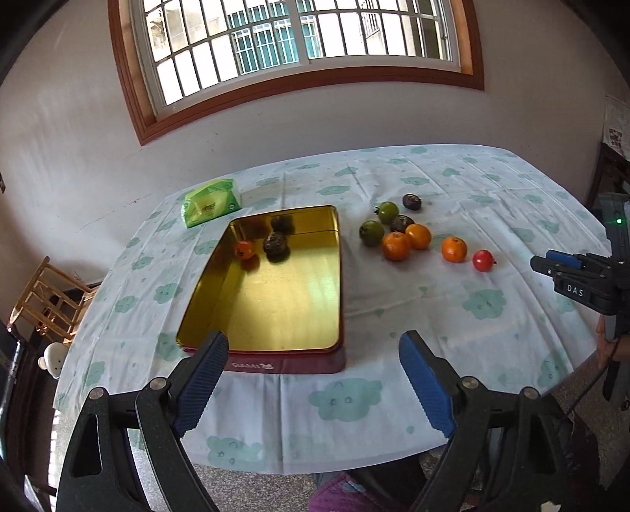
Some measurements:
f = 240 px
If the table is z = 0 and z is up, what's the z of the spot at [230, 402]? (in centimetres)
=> 0.0
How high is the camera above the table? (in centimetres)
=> 23.1
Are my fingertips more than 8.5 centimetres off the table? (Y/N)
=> Y
